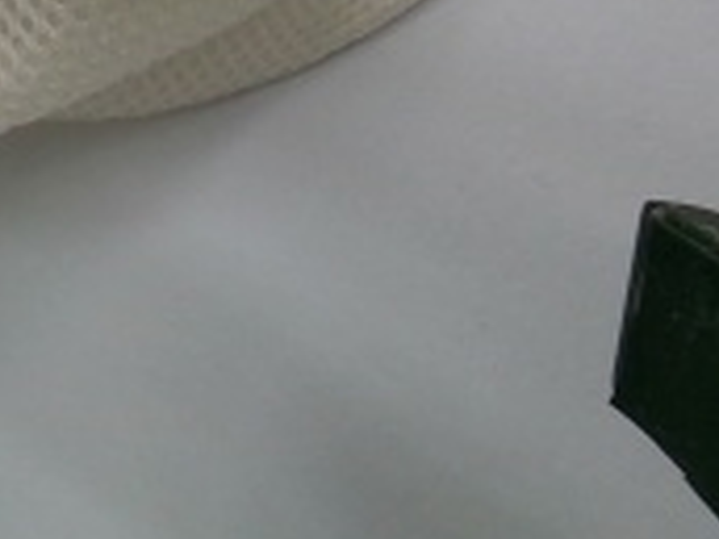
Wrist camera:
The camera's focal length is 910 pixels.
> Camera-to-pixel (85, 273) range in inches?
Roughly 6.7 inches from the viewpoint.
> Camera-to-pixel (482, 35) range in inches?
Roughly 8.0 inches from the viewpoint.
> Camera-to-pixel (56, 39) range in inches?
Roughly 5.9 inches from the viewpoint.
> Camera-to-pixel (411, 252) range in inches?
Roughly 6.9 inches from the viewpoint.
> Camera-to-pixel (273, 399) range in inches?
Roughly 6.3 inches from the viewpoint.
> Camera-to-pixel (257, 361) range in inches?
Roughly 6.4 inches from the viewpoint.
